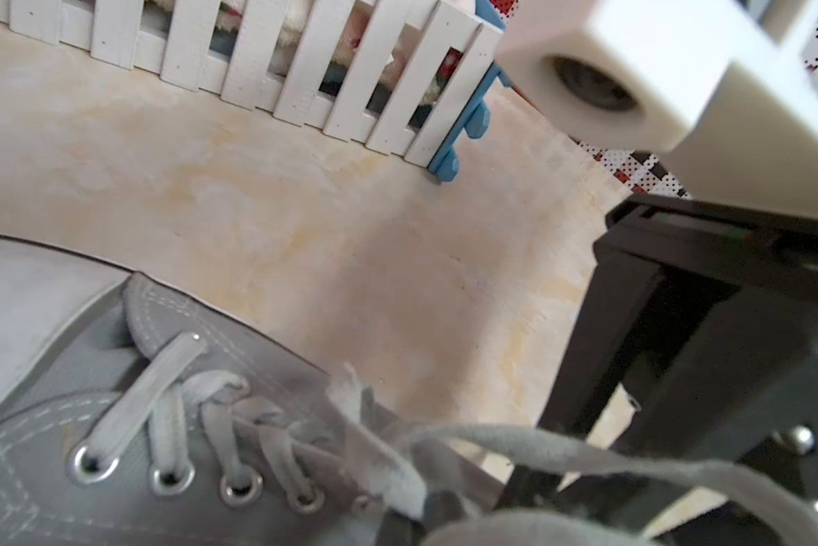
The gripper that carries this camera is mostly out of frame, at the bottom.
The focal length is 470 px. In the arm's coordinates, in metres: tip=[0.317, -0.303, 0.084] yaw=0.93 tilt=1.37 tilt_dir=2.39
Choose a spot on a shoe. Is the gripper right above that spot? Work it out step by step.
Shoe: at (47, 455)
Where the gripper would land: (419, 522)
Offset right in the image: about -0.072 m
Offset up in the image: about 0.011 m
Image right, in the arm's axes = (cos(yaw), sin(yaw)) = (cos(0.93), sin(0.93)) = (0.598, 0.802)
Image up, in the arm's axes = (-sin(yaw), cos(yaw)) = (-0.802, 0.598)
Move = offset right * image right + offset up * image up = -0.072 * (0.598, 0.802) + 0.011 * (-0.802, 0.598) = (-0.052, -0.051) m
Goal = tip + move = (0.317, -0.303) + (-0.052, -0.051) = (0.265, -0.354) m
Distance to move = sqrt((-0.052)^2 + (-0.051)^2) = 0.073 m
Lined up (within 0.02 m)? 0.073 >= 0.02, so no
